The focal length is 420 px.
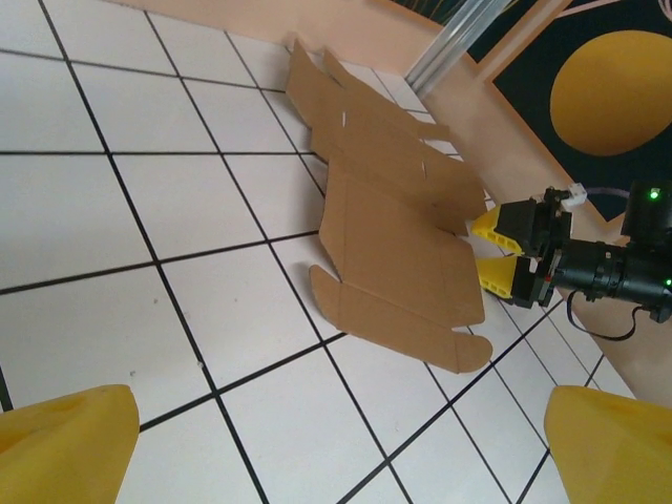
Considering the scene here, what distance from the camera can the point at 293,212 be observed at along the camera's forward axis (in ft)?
1.32

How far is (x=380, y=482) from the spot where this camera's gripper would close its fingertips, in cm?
24.5

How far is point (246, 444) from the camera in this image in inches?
10.19

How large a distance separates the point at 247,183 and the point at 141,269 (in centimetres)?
14.0

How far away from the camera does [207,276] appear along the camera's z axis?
0.31m

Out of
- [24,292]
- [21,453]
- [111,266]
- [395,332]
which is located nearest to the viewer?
[21,453]

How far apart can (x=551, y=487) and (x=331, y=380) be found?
26.3 centimetres

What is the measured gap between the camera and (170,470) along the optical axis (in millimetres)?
228

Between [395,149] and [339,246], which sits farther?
[395,149]

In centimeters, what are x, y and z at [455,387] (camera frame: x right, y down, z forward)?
(11.7, 12.9, 39.9)

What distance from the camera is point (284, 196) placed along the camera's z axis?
409 millimetres

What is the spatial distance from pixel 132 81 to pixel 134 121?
5.2 centimetres

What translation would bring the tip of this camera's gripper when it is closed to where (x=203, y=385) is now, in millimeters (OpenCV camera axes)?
(-85, 50, 170)

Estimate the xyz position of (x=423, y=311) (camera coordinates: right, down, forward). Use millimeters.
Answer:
(93, 59, 432)

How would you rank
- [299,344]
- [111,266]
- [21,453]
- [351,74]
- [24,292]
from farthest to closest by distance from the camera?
1. [351,74]
2. [299,344]
3. [111,266]
4. [24,292]
5. [21,453]

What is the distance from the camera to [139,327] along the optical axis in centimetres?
26.1

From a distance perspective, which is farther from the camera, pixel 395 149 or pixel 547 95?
pixel 547 95

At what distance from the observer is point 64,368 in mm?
226

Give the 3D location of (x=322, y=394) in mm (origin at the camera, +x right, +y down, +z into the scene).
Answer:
(-8, 105, 311)

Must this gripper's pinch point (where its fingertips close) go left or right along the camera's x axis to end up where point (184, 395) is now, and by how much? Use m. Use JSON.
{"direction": "left", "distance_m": 0.093}

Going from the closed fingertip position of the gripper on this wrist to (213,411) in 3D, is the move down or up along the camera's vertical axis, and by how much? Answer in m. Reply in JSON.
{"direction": "down", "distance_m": 0.064}

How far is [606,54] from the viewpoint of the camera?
2.034 feet

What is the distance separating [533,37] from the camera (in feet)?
2.22

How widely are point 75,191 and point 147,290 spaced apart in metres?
0.09

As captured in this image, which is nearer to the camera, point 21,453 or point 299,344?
point 21,453

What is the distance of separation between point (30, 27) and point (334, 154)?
1.000 ft

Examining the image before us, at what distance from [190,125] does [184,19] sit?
174mm
